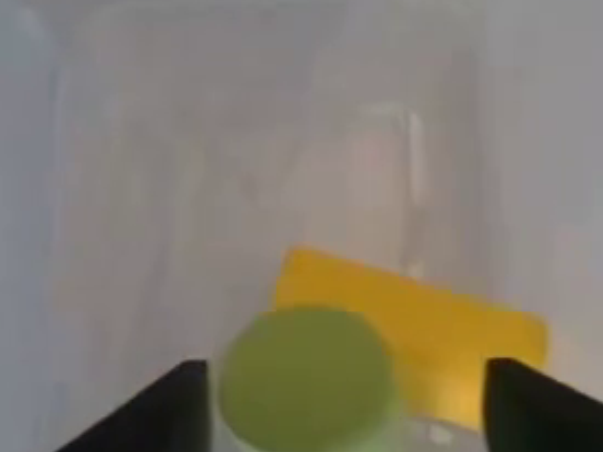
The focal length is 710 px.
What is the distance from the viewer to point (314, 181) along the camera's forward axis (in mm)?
198

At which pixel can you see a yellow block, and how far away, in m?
[419,339], 0.155 m

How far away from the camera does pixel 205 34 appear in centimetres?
21.0

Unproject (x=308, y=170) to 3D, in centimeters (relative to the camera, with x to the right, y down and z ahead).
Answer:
(0.2, -1.5, 19.9)

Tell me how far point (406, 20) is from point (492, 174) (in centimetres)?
5.2

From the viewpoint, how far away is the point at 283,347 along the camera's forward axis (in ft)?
0.370

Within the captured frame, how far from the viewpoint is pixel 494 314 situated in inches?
6.20

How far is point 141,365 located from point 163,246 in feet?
0.107

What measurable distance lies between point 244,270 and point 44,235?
5.6 cm

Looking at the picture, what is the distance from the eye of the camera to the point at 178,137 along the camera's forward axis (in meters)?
0.202

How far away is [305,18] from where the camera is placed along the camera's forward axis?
211mm

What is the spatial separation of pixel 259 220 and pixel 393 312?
0.053m

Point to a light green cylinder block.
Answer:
[316, 437]

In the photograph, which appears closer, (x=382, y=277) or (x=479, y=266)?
(x=382, y=277)

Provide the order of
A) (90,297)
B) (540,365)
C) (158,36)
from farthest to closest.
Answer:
(158,36) > (90,297) > (540,365)

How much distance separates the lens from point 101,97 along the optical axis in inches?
8.07

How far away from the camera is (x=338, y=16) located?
0.212m

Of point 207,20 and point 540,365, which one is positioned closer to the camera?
point 540,365

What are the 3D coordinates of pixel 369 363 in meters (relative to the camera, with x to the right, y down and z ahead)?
(0.010, 0.021, 0.109)
